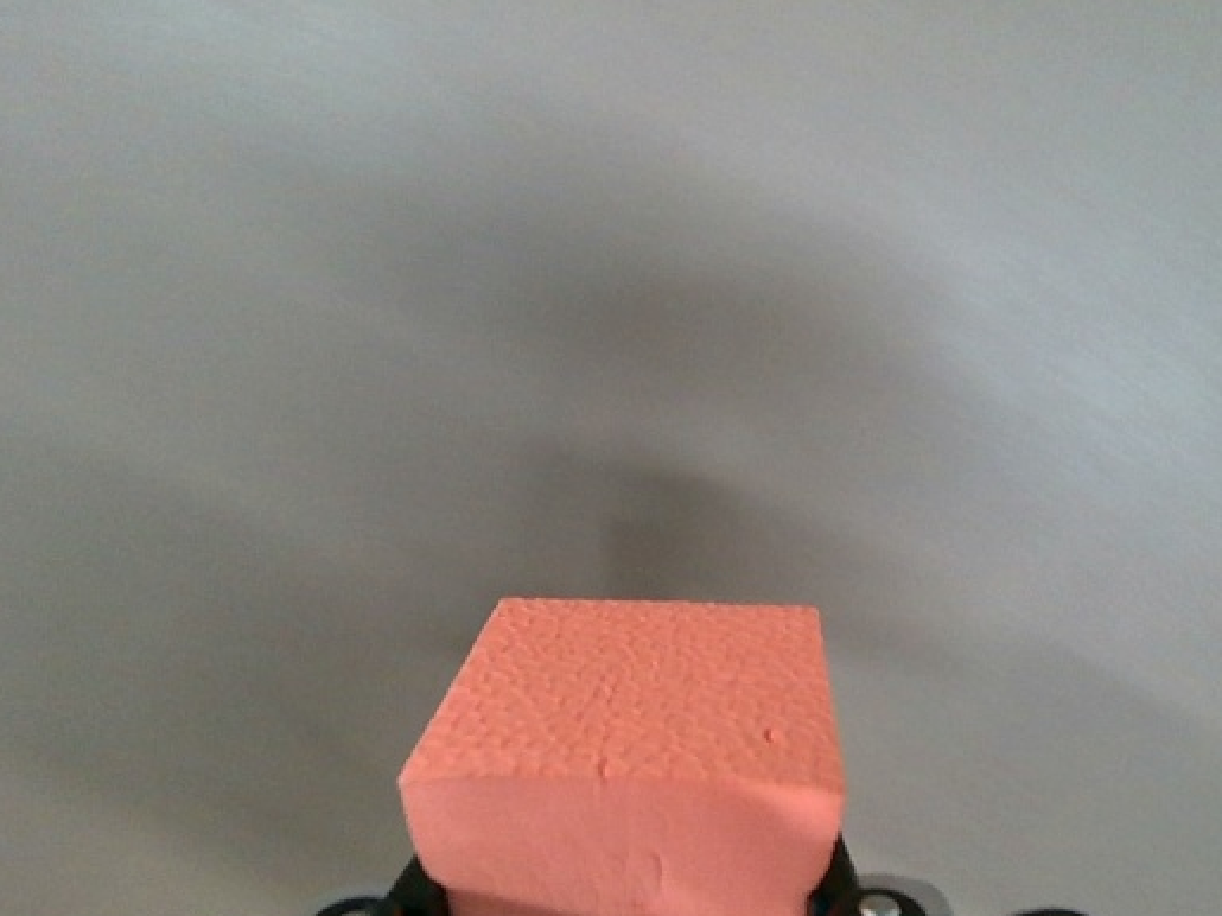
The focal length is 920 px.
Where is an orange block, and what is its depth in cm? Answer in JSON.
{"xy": [620, 781], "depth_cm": 11.6}
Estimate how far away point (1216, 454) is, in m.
0.23
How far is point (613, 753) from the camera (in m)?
0.12
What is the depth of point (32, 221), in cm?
27.3
